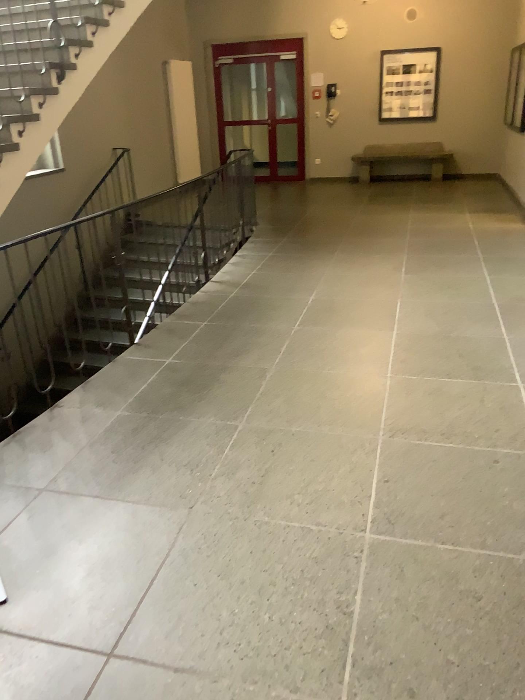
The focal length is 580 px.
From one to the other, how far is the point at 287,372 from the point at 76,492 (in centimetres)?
144

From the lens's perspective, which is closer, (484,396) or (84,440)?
(84,440)

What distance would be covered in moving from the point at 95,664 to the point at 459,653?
41.6 inches

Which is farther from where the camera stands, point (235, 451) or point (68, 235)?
point (68, 235)

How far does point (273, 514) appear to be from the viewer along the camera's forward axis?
7.48 ft

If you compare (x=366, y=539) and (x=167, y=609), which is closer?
(x=167, y=609)

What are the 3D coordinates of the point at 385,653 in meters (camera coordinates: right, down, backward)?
(0.36, 0.91, -1.69)

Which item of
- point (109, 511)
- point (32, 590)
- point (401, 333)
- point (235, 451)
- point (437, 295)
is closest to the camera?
point (32, 590)

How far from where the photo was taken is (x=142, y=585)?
1.97 meters

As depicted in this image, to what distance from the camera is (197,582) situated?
197 centimetres

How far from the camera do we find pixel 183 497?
2410mm

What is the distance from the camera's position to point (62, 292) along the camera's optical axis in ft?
11.1

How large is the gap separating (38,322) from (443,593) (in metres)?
2.38

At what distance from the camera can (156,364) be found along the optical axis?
364cm

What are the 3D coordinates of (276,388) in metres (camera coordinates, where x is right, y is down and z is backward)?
(0.08, 0.26, -3.26)

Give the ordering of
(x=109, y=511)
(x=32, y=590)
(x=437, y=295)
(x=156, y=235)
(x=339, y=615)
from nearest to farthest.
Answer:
(x=339, y=615), (x=32, y=590), (x=109, y=511), (x=156, y=235), (x=437, y=295)

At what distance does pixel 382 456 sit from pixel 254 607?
99cm

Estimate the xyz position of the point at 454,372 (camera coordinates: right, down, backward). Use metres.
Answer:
(1.12, 0.17, -3.36)

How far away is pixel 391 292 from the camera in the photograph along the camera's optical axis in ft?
15.5

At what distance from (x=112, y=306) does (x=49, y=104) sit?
1582mm

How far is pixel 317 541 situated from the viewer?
212 cm

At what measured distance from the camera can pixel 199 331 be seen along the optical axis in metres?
4.13

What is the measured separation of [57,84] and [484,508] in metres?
3.92
